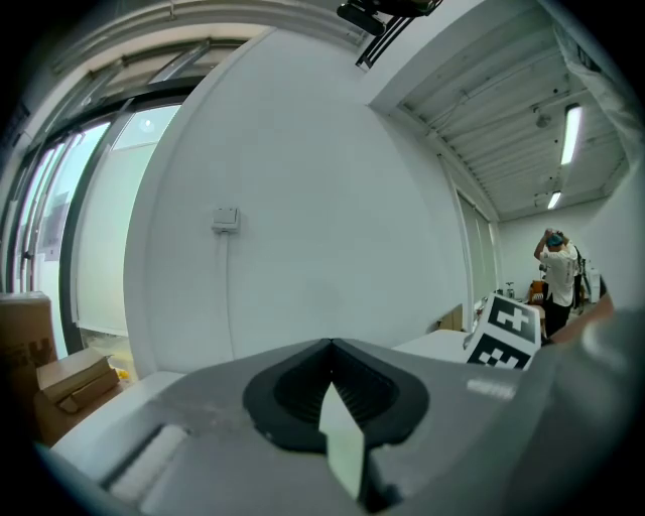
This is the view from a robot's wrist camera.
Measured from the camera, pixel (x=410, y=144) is 41.3 in away.
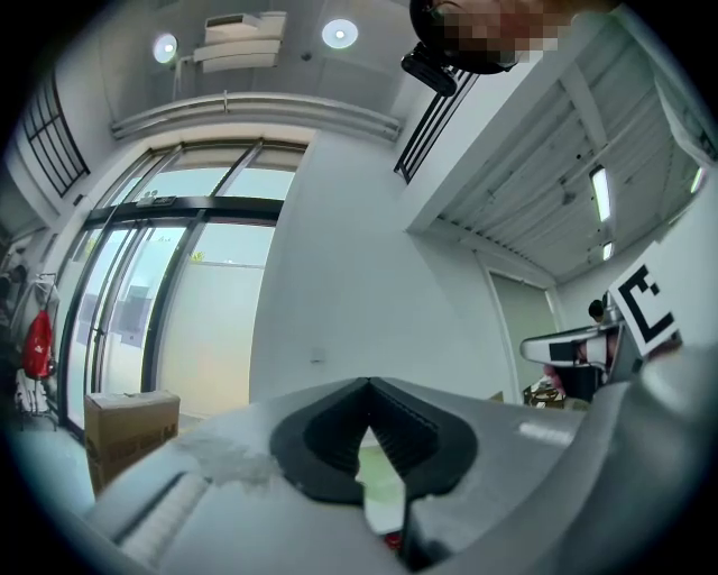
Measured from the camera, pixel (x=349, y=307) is 43.5 in away.
